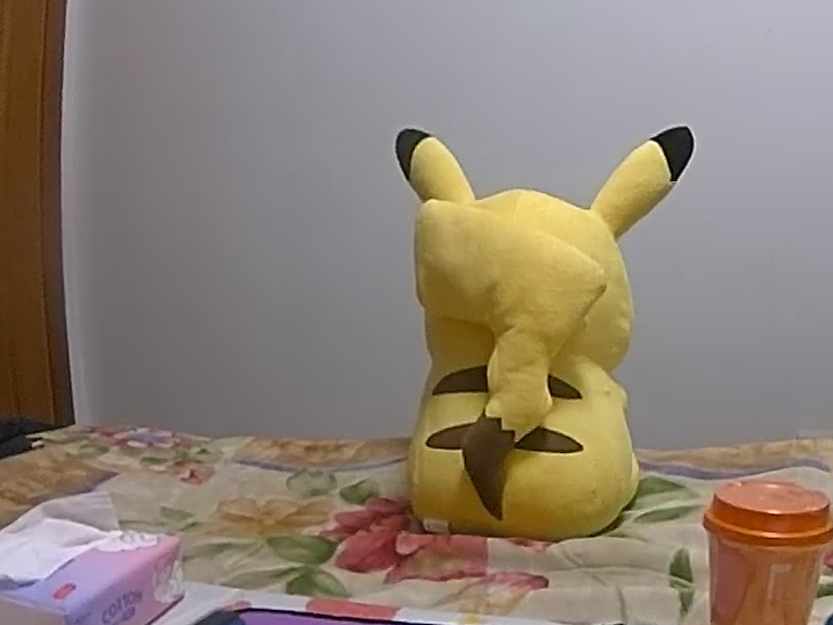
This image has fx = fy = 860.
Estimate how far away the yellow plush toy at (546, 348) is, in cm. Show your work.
Physical size: about 36.2 cm
Edges: (545, 194), (548, 539)
Size in pixels = sqrt((548 - 545)^2 + (539 - 194)^2) = 345 px
Distance from the camera = focal length * physical size / size in pixels = 860 * 36.2 / 345 = 90.2 cm
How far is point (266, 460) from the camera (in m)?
1.135
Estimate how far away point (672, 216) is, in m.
1.811
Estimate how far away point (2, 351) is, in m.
1.765
